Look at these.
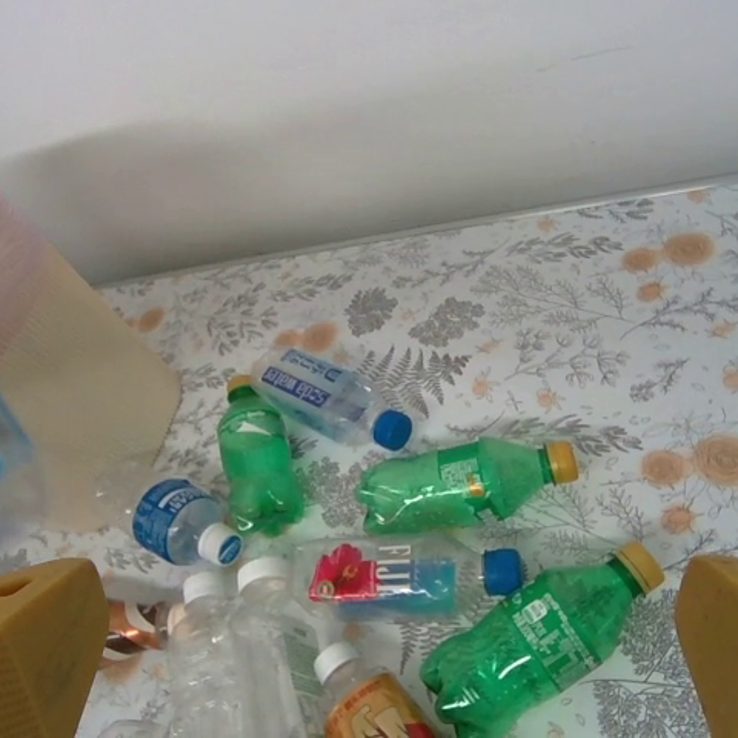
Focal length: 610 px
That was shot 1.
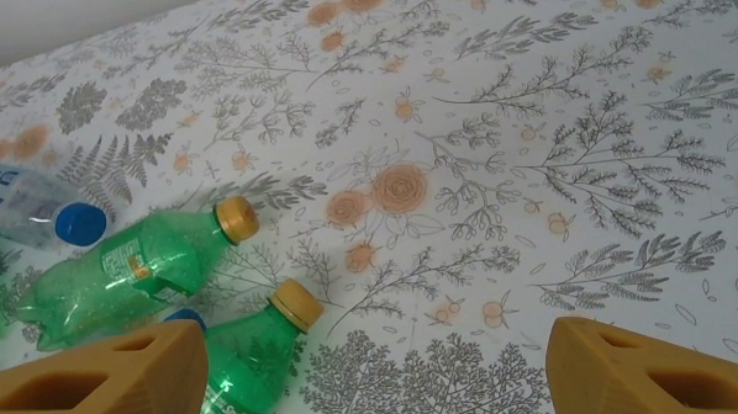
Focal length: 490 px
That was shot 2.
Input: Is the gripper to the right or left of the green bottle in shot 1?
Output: left
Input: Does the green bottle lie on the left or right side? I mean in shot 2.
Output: left
